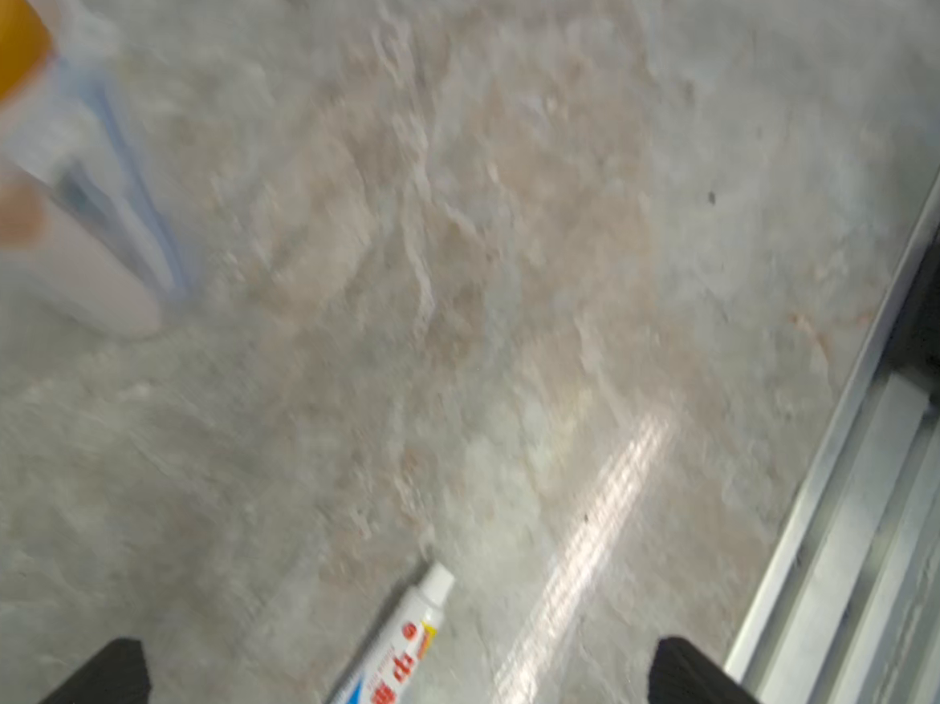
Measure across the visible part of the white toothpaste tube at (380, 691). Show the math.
True size ≈ 2.5 cm
Edges: (346, 670), (399, 703)
Apparent size = √((399 - 346)² + (703 - 670)²) = 62 px
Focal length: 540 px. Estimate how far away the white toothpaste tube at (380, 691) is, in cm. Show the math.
Distance from the camera = focal length × true size / apparent size = 540 × 2.5 / 62 = 21.8 cm
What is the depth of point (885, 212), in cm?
29.7
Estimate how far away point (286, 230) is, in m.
0.272
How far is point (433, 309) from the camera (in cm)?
26.8
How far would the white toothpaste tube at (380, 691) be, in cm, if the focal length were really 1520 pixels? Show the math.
Distance from the camera = focal length × true size / apparent size = 1520 × 2.5 / 62 = 61.3 cm
